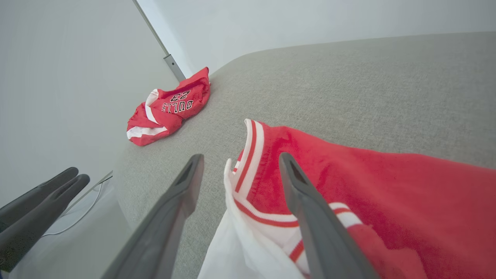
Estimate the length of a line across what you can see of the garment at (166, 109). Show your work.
Physical size ≈ 19.2 cm
Edge pixels: (127, 127), (209, 91)
Apparent size = √((209 − 127)² + (127 − 91)²) = 90 px
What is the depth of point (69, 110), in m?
0.787
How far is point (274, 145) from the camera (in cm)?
16.1
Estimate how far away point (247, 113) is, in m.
0.269
